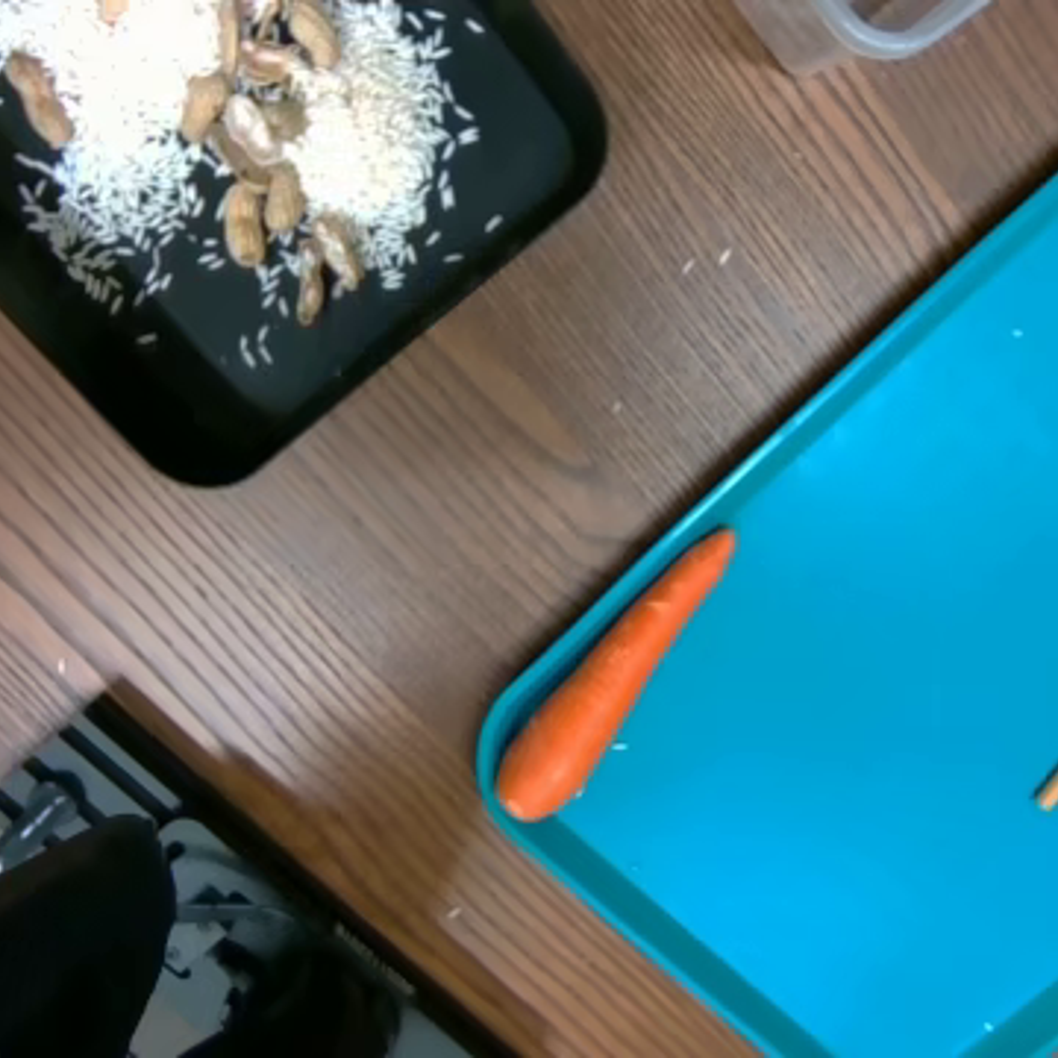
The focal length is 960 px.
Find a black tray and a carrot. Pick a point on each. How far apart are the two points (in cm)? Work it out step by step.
Black tray: pixel (207, 409), depth ≈ 34.2 cm
Carrot: pixel (553, 753), depth ≈ 36.0 cm
Offset across the image ≈ 17.7 cm
Depth offset = 36.0 − 34.2 = 1.8 cm
Straight-line distance = √(offset across the image² + depth offset²) = √(17.7² + 1.8²) = 17.8 cm
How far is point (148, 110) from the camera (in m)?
0.309
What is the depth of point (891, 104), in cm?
33.2
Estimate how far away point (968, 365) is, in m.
0.357
